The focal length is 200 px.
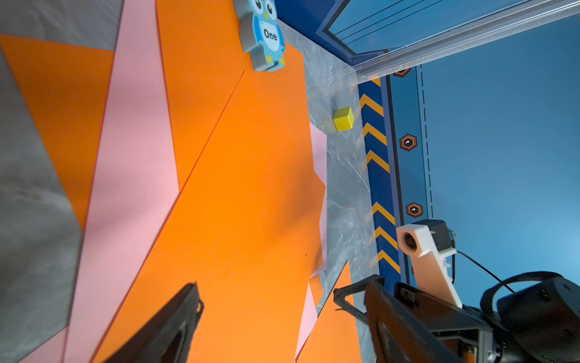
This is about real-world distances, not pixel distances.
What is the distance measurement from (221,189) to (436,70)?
643mm

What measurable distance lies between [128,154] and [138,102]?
1.21 inches

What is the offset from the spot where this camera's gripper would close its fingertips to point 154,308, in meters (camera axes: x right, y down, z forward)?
(-0.079, 0.024, 0.028)

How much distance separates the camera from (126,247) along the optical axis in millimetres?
114

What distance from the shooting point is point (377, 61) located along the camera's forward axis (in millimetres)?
571

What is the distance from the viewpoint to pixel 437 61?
528 millimetres

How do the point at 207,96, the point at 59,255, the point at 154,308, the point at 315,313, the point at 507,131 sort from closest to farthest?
the point at 59,255 < the point at 154,308 < the point at 207,96 < the point at 315,313 < the point at 507,131

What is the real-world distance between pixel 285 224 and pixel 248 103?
0.431ft

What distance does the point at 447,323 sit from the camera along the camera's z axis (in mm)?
180

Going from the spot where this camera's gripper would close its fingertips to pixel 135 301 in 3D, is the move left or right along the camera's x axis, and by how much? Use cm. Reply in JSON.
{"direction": "left", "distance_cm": 8.5}

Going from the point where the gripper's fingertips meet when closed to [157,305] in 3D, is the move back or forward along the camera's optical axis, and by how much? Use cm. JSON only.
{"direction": "forward", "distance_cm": 3.0}

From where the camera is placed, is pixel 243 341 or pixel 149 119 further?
pixel 243 341

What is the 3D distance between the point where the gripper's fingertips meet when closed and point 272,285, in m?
0.133

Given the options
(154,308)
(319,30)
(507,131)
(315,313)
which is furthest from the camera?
(507,131)

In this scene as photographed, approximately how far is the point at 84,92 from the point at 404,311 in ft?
0.566

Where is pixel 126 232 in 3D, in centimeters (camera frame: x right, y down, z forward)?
(-8.8, 2.8, 11.4)

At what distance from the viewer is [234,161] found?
0.183m

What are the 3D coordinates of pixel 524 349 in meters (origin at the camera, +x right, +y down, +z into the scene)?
(0.242, 0.161, 0.204)

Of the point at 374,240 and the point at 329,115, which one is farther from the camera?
the point at 374,240

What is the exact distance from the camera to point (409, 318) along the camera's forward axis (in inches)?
2.85

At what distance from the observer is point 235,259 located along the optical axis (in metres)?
0.176

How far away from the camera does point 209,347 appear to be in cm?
15.2

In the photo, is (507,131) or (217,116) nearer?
(217,116)

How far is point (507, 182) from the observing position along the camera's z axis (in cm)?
50.4

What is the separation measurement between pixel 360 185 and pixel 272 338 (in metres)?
0.409

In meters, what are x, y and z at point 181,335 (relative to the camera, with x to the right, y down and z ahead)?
(-0.041, 0.059, 0.081)

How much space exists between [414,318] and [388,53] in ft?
2.123
